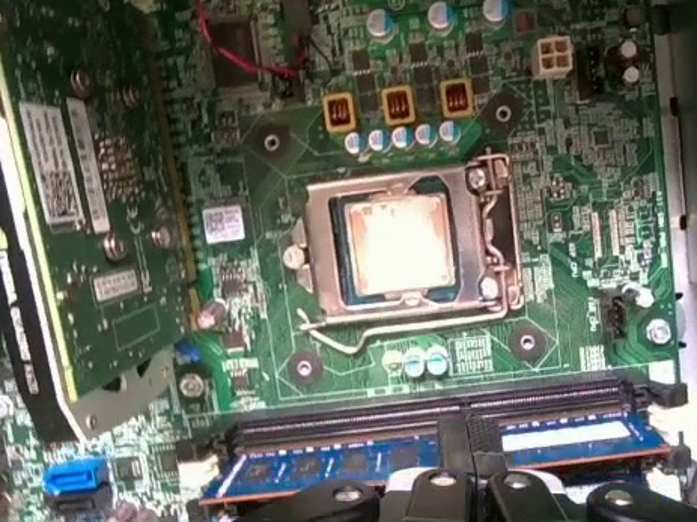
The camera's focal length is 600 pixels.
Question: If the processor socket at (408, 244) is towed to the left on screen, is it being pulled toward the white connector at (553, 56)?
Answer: No

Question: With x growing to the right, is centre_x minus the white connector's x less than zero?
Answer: Yes

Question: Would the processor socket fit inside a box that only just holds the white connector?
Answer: No

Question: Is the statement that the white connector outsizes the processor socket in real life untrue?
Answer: Yes

